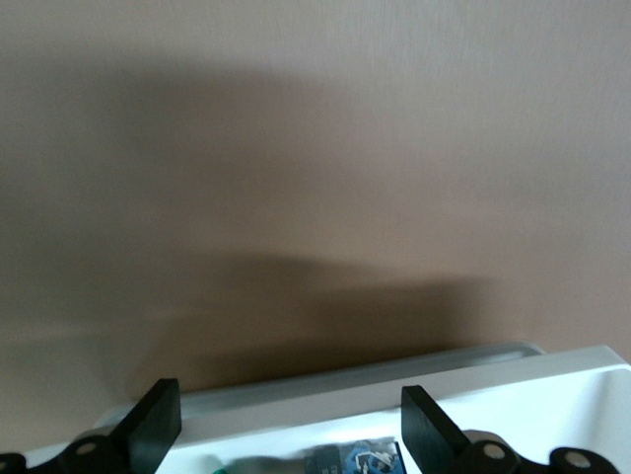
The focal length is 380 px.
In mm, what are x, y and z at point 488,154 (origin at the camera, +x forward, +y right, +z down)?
(191, 85, -43)

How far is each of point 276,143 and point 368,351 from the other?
143mm

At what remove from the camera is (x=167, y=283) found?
214 mm

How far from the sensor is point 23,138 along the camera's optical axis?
6.84 inches

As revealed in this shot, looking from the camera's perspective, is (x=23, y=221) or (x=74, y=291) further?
(x=74, y=291)

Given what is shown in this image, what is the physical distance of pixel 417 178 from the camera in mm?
194

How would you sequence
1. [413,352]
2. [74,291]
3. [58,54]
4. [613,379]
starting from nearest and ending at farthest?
[58,54]
[613,379]
[74,291]
[413,352]

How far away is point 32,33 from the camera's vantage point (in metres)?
0.15

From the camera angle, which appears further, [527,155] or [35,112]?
[527,155]

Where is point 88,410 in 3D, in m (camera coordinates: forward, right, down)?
(0.256, -0.156, 0.114)

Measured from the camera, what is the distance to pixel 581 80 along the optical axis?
17.7 cm

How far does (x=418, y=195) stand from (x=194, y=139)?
114 mm

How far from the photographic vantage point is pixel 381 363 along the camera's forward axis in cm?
24.5

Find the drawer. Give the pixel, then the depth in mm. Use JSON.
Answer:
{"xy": [553, 396], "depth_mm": 192}

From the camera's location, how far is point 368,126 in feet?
0.59

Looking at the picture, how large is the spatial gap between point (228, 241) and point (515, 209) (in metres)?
0.16

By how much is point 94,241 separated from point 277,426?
5.25 inches

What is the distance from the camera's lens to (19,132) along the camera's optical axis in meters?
0.17
